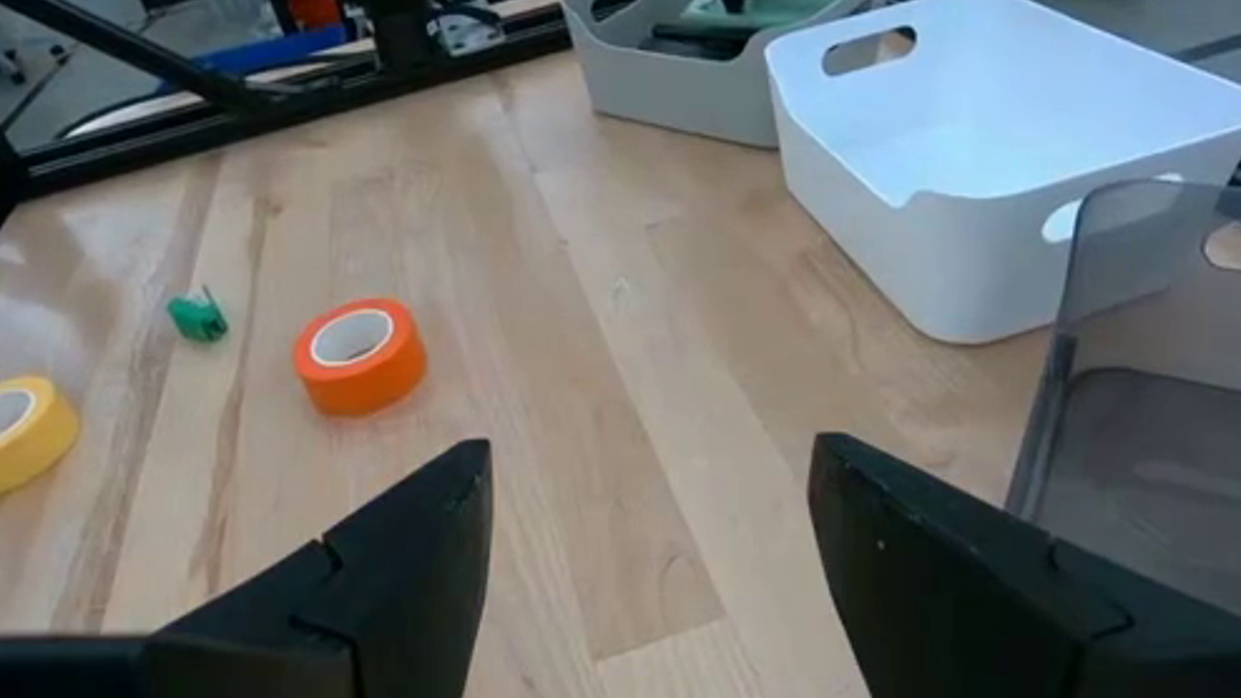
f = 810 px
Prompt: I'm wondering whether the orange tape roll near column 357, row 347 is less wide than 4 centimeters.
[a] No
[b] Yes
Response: [a]

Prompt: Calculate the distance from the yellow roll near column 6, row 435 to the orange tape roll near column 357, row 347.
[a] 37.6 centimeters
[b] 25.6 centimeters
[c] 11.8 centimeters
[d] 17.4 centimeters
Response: [d]

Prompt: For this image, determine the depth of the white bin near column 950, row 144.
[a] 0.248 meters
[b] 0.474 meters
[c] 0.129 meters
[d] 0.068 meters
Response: [b]

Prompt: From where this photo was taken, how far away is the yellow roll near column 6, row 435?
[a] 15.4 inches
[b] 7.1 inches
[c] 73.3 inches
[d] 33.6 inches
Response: [a]

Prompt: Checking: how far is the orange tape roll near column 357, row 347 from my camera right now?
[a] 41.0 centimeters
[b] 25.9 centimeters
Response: [a]

